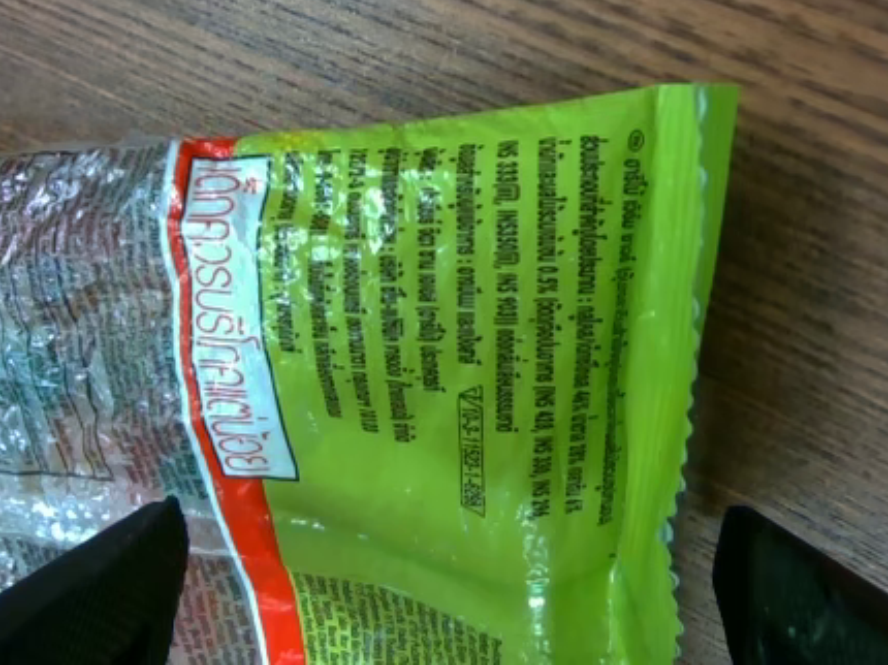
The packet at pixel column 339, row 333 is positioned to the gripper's left.
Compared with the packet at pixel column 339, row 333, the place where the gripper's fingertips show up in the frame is lower.
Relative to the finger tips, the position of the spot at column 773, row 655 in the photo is lower.
